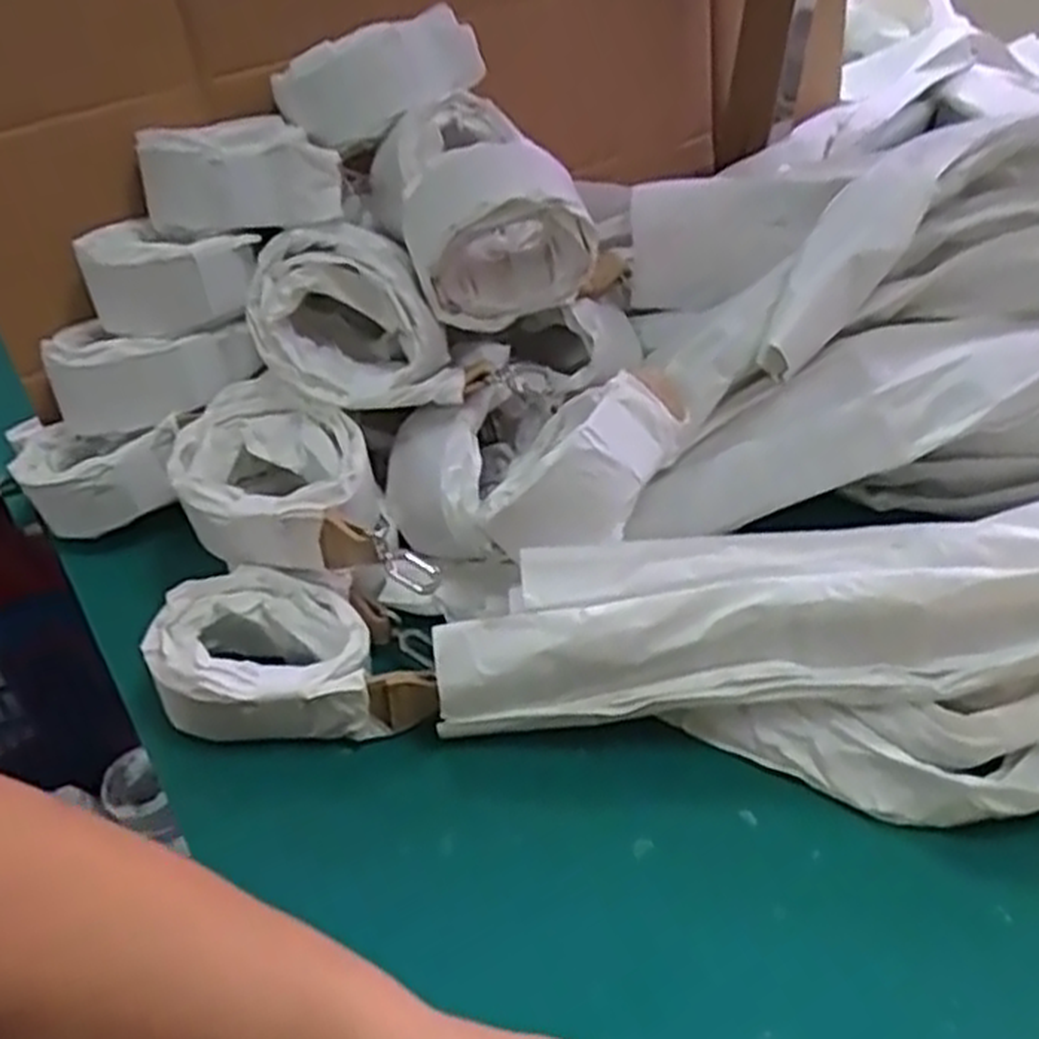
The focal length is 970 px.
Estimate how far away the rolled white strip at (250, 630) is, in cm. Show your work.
Edge pixels: (141, 652), (371, 652)
Actual span ≈ 11.5 cm
Span in the image = 371 - 141 = 230 px
Depth = focal length × actual span / span in the image = 970 × 11.5 / 230 = 48.5 cm
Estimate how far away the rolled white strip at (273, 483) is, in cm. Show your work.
Edge pixels: (168, 476), (375, 478)
Actual span ≈ 10.9 cm
Span in the image = √((375 - 168)² + (478 - 476)²) = 207 px
Depth = focal length × actual span / span in the image = 970 × 10.9 / 207 = 51.1 cm
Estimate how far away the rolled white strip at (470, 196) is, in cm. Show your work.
Edge pixels: (422, 105), (550, 309)
Actual span ≈ 13.5 cm
Span in the image = √((550 - 422)² + (309 - 105)²) = 241 px
Depth = focal length × actual span / span in the image = 970 × 13.5 / 241 = 54.3 cm
